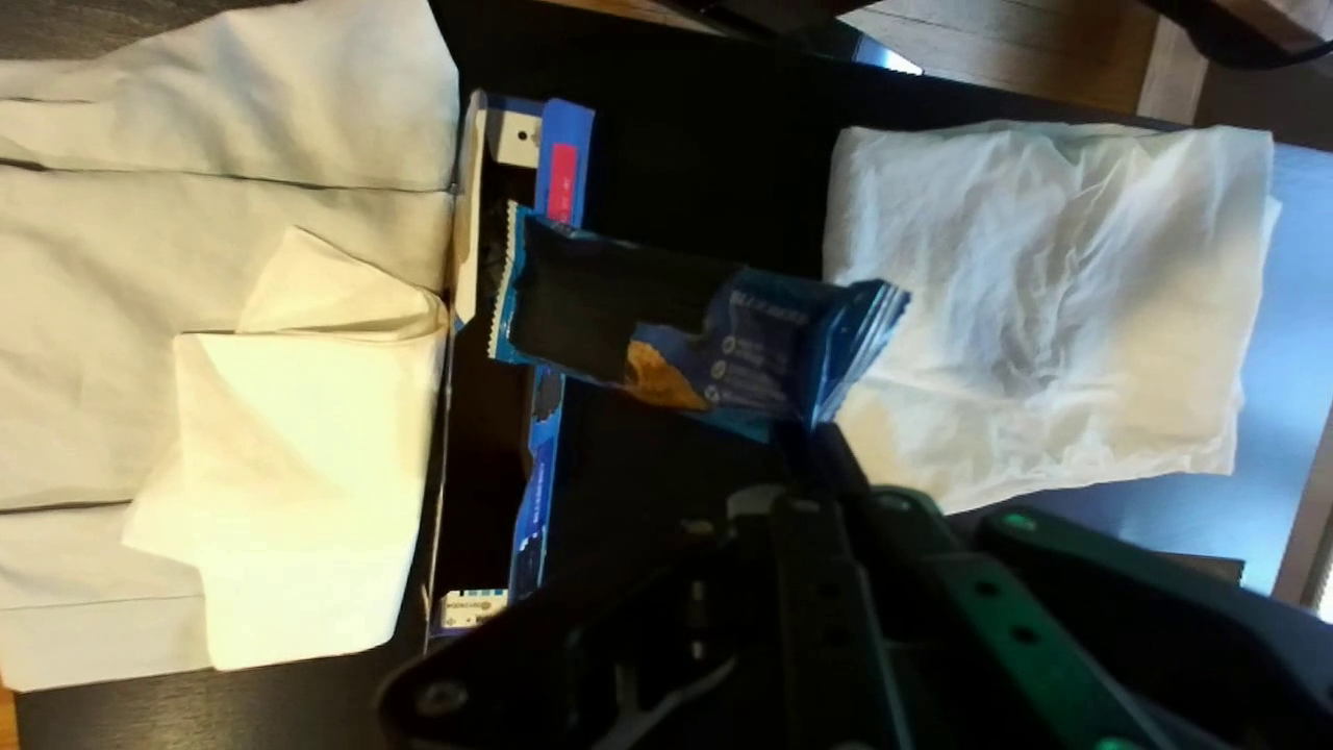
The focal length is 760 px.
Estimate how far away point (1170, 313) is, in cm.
53.7
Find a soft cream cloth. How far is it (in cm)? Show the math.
Position in the image: (1066, 235)
Edge pixels: (1048, 124), (1048, 488)
Size in the image = 488 - 124 = 364 px
True size: about 24.5 cm
Distance = focal length * true size / size in the image = 760 * 24.5 / 364 = 51.2 cm
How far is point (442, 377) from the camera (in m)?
0.368
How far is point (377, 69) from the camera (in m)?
0.344
